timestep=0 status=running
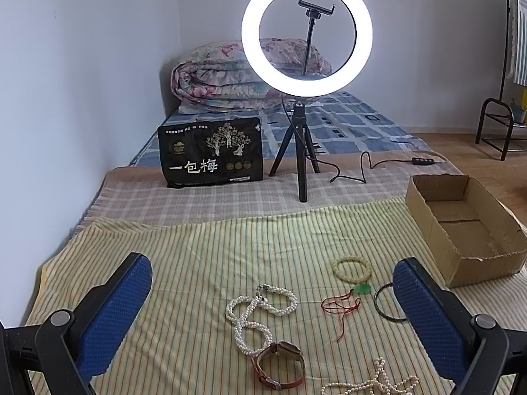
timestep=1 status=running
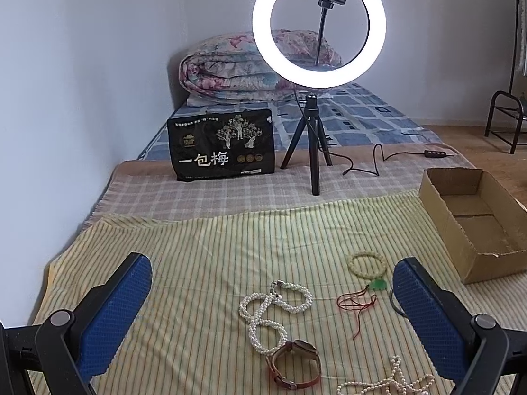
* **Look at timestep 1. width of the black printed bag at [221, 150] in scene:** 0.143 m
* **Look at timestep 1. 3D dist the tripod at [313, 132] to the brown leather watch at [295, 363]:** 0.441 m
